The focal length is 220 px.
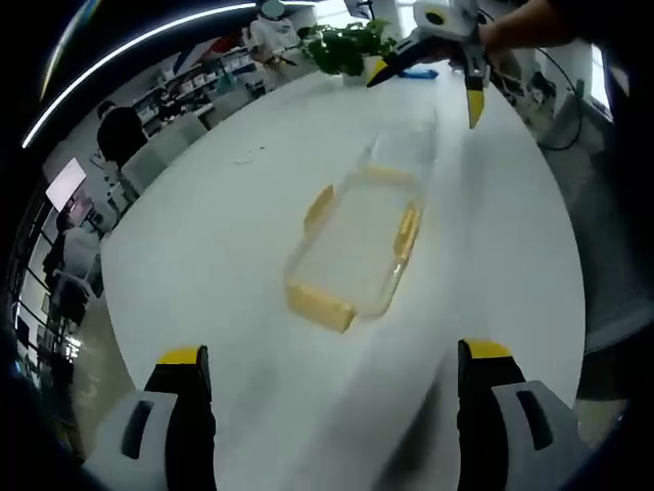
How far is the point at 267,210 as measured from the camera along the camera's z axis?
0.949 feet

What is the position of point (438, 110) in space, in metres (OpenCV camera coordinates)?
(0.247, -0.314, 0.392)

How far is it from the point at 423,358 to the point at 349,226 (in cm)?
15.3

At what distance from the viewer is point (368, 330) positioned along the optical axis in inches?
6.59

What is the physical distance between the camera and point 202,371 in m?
0.07

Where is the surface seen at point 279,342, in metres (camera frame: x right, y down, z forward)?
(-0.048, 0.087, 0.177)

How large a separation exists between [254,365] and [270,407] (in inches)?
1.67

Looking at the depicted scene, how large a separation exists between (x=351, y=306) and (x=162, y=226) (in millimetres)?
437

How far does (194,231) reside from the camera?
31.0 cm

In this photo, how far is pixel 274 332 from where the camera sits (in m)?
0.18

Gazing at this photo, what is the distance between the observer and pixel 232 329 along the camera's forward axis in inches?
7.57

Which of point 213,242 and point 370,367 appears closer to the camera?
point 370,367

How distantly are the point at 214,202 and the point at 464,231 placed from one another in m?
0.39

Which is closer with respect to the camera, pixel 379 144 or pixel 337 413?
pixel 337 413

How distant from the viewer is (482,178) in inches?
9.39

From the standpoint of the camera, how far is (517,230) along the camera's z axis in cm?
18.1

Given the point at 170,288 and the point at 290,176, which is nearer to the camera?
the point at 170,288

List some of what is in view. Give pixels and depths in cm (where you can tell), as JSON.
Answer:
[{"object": "yellow latches", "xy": [320, 305], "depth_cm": 18.0}, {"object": "green plant", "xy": [347, 46]}, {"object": "white table", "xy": [204, 235], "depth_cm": 29.4}, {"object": "clear plastic container", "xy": [353, 251]}]
